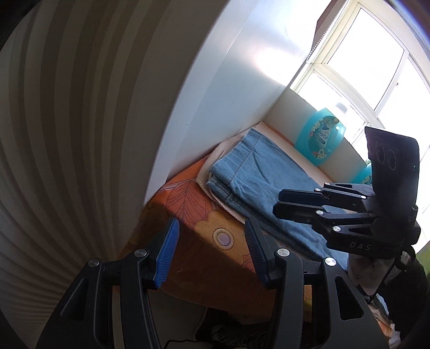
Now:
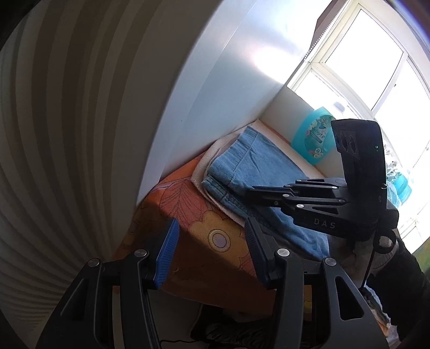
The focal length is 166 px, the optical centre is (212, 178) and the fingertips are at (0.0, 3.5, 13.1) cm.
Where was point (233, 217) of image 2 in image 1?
[237, 216]
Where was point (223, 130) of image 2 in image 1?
[227, 132]
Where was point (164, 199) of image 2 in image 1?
[170, 199]
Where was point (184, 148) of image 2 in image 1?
[190, 150]
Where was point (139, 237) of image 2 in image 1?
[145, 237]
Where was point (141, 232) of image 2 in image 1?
[147, 232]
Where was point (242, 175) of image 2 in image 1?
[246, 175]
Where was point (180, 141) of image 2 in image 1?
[185, 143]
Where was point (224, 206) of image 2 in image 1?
[228, 206]
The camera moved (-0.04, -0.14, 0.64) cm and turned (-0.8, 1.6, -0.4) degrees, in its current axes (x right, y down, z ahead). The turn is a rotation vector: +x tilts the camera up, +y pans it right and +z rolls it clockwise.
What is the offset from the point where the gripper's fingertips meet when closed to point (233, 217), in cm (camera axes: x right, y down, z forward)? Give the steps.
Match in image 1: (237, 216)
Lens distortion: small
Without the rotation = (237, 216) rotated by (0.8, -1.6, 0.4) degrees = (232, 214)
Parallax in y = 214 - 217 = -3 px, too small to triangulate
Depth by eye: about 16.1 cm
Right of the camera = (x - centre x) * depth / focal length = (233 - 212) * 16.1 / 166 = 2.0 cm
Down from the camera = (y - centre y) * depth / focal length = (217 - 178) * 16.1 / 166 = 3.8 cm
Offset = (right, down, depth) - fingertips = (2.0, 3.8, 16.1) - (0.0, 3.5, 13.1) = (2.0, 0.3, 3.0) cm
Between the fingers? no
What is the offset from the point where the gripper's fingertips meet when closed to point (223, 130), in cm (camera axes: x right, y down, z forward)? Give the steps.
Match in image 1: (227, 132)
Lens distortion: small
Without the rotation = (227, 132) rotated by (0.8, -1.6, 0.4) degrees = (223, 130)
Parallax in x = 223 - 223 = 0 px, too small to triangulate
Depth by eye: about 26.7 cm
Right of the camera: about 1.9 cm
Down from the camera: about -7.9 cm
Offset = (right, down, depth) - fingertips = (1.9, -7.9, 26.7) - (0.0, 3.5, 13.1) = (1.9, -11.4, 13.6) cm
Between the fingers? no
